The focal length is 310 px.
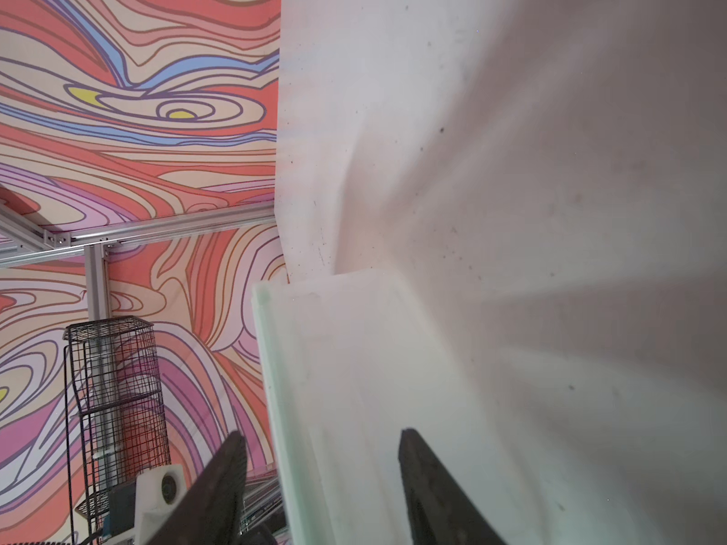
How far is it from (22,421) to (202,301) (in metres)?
0.35

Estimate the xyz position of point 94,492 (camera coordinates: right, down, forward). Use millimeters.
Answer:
(-415, 319, 417)

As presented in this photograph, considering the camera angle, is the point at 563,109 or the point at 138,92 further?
the point at 138,92

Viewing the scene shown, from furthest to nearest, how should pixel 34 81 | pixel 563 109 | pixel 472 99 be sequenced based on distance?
1. pixel 34 81
2. pixel 472 99
3. pixel 563 109

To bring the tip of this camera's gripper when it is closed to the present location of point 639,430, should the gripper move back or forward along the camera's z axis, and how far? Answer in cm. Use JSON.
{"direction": "back", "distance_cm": 1.8}

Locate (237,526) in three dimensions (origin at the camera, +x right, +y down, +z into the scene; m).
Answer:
(-0.035, 0.065, 0.079)

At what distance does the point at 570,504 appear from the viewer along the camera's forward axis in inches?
3.78

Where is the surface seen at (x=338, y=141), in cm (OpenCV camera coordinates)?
(-1.9, -8.5, 21.3)

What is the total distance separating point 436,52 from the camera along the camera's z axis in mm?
109

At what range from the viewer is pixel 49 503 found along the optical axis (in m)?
0.44

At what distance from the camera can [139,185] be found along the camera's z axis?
1.609 ft

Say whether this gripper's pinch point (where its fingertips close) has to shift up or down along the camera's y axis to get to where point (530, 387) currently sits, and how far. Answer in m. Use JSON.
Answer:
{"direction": "up", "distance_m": 0.018}

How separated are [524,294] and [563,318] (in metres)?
0.01

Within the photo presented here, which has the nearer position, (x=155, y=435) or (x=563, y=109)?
(x=563, y=109)

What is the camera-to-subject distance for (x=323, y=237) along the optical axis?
0.30m

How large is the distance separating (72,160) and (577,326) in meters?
0.60

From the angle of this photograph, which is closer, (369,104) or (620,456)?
(620,456)

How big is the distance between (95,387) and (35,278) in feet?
0.82

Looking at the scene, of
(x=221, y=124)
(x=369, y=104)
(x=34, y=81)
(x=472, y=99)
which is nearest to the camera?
(x=472, y=99)

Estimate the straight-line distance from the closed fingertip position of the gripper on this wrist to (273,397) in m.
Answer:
0.03

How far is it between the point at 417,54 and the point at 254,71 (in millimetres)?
341

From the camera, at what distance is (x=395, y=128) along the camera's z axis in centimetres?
14.2

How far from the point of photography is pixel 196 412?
541mm

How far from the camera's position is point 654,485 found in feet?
0.25

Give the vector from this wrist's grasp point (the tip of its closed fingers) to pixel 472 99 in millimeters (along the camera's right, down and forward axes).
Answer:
(46, -100, 5)

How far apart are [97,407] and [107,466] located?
109 mm

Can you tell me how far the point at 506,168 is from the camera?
9.3cm
